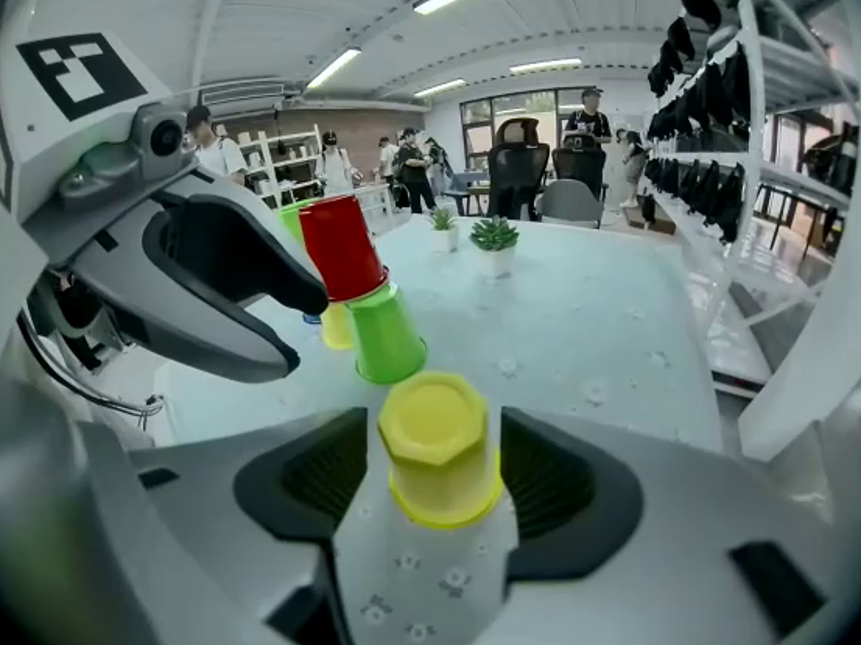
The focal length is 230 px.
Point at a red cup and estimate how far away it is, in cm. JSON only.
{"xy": [337, 237], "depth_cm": 16.7}
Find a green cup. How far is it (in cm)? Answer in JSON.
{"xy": [390, 346], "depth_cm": 19.1}
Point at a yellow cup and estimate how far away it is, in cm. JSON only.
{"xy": [435, 421], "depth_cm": 8.9}
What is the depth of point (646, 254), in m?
0.35
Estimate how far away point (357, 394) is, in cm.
19.4
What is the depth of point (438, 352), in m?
0.23
